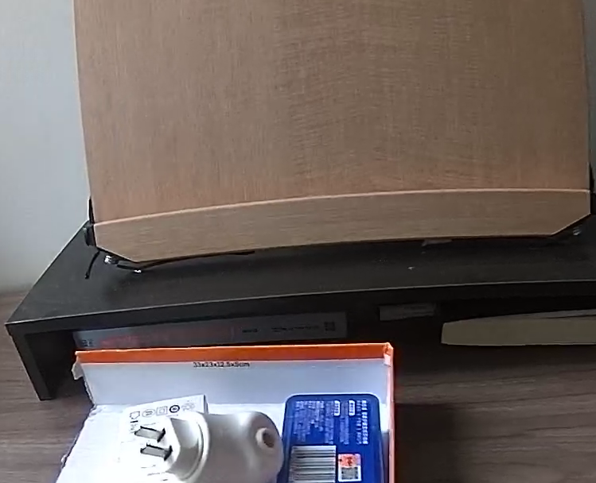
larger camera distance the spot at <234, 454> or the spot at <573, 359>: spot at <573, 359>
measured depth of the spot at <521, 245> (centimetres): 43.1
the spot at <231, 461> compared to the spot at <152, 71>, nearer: spot at <231, 461>
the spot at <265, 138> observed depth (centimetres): 44.6
